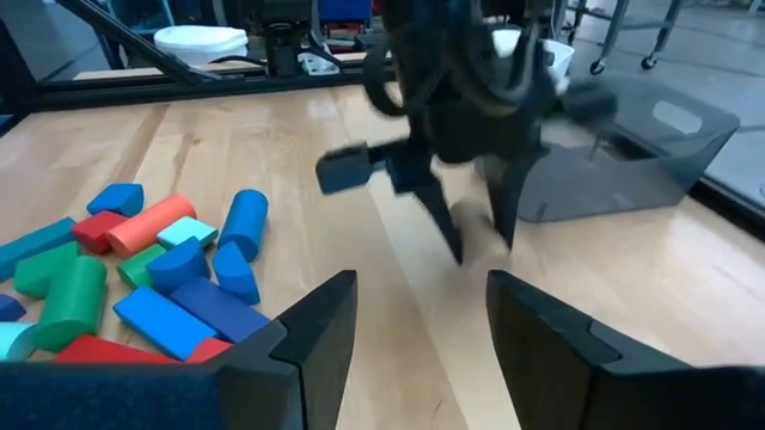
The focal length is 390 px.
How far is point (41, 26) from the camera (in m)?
3.184
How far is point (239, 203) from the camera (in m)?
0.323
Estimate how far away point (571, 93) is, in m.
0.227
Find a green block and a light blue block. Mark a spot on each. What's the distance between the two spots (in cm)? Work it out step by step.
Green block: pixel (41, 266), depth ≈ 27.3 cm
Light blue block: pixel (187, 228), depth ≈ 31.1 cm
Offset in the image plane ≈ 8.9 cm
Depth offset = 31.1 − 27.3 = 3.8 cm
Straight-line distance = √(offset in the image plane² + depth offset²) = √(8.9² + 3.8²) = 9.7 cm
